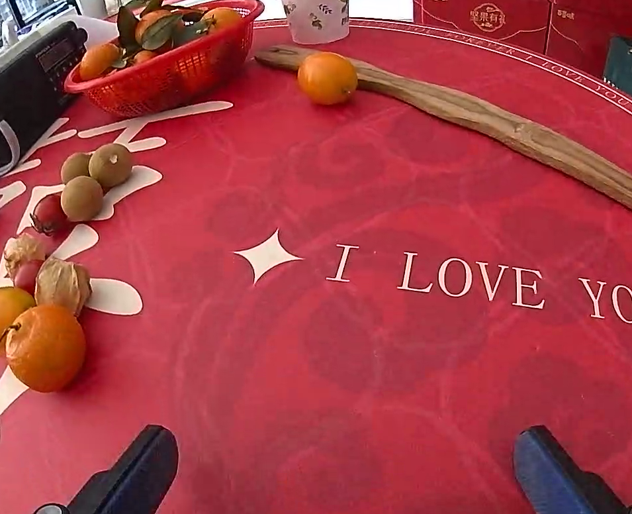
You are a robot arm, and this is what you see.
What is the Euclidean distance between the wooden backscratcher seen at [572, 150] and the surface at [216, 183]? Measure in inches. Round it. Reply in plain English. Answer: The actual distance between the wooden backscratcher seen at [572, 150] and the surface at [216, 183] is close to 7 inches.
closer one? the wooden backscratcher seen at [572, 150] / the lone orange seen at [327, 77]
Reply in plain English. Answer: Weighing the wooden backscratcher seen at [572, 150] against the lone orange seen at [327, 77] for camera distance, the nearer is the wooden backscratcher.
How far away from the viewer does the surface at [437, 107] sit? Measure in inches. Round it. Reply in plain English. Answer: The surface at [437, 107] is at a depth of 8 inches.
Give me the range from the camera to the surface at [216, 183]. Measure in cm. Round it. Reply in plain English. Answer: The depth of the surface at [216, 183] is 21 centimetres.
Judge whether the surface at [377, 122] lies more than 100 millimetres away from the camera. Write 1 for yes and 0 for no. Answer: 1
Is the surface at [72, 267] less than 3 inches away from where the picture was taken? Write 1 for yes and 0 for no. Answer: 0
